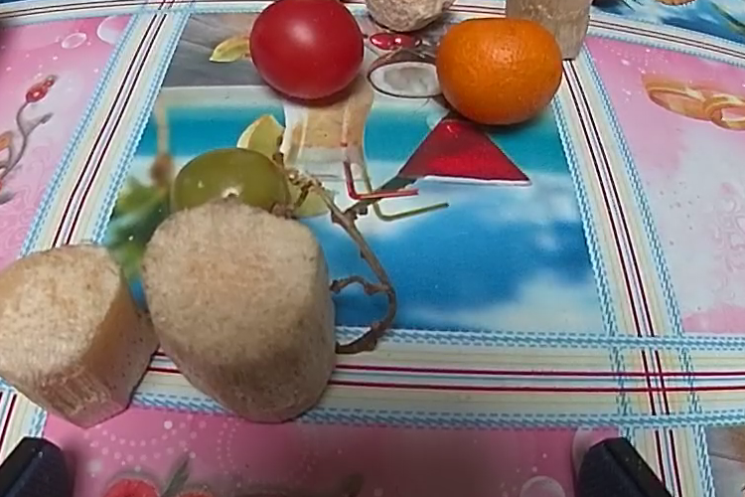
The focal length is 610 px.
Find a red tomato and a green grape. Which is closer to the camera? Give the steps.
Red tomato: pixel (307, 48), depth ≈ 15.6 cm
Green grape: pixel (223, 173), depth ≈ 12.5 cm
Compare the depths: 12.5 < 15.6
Closer to the camera: green grape
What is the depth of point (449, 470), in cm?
11.1
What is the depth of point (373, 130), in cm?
16.7
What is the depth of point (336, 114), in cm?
17.1
